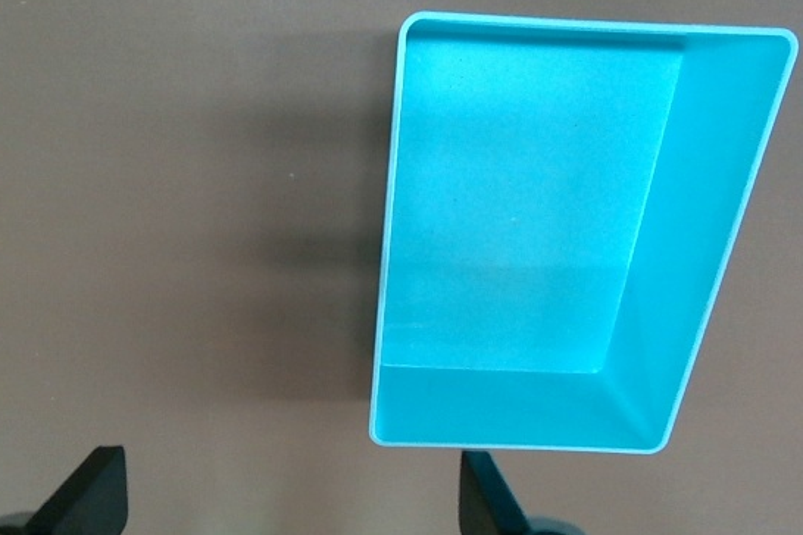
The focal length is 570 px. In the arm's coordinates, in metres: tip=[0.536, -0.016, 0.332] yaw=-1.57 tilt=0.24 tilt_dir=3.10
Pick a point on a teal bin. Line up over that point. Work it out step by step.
Teal bin: pixel (575, 159)
Going straight down, the gripper lands at: (322, 189)
Offset right in the image ≈ 0.208 m
Offset up in the image ≈ 0.024 m
Image right, in the arm's axes = (cos(yaw), sin(yaw)) = (cos(-1.57), sin(-1.57)) = (0.001, -1.000)
Image up, in the arm's axes = (-sin(yaw), cos(yaw)) = (1.000, 0.001)
Move = offset right × image right + offset up × image up = 0.208 × (0.001, -1.000) + 0.024 × (1.000, 0.001) = (0.024, -0.208) m
New position = tip + move = (0.536, -0.016) + (0.024, -0.208) = (0.560, -0.224) m
Length of the move = √(0.024² + (-0.208)²) = 0.209 m
Lined up already (within 0.02 m)? 0.209 ≥ 0.02, so no
